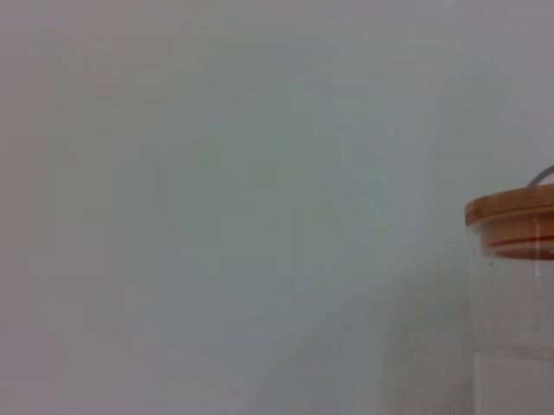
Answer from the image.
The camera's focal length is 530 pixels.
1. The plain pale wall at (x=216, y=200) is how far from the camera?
19.8 inches.
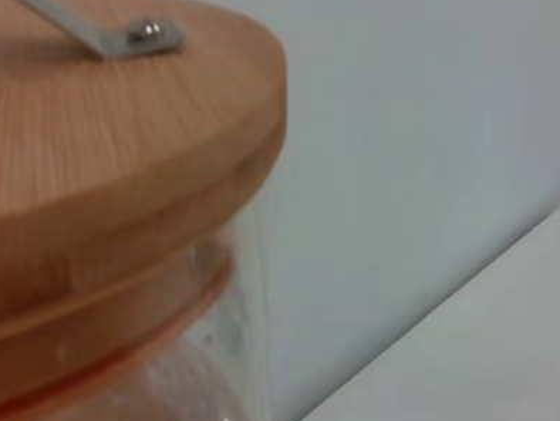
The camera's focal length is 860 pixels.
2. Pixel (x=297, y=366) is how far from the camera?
21.2 inches.
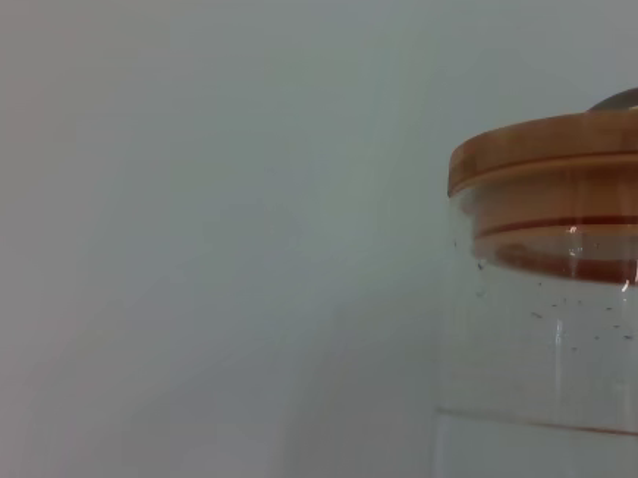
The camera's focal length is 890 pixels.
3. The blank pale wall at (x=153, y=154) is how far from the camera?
16.4 inches.
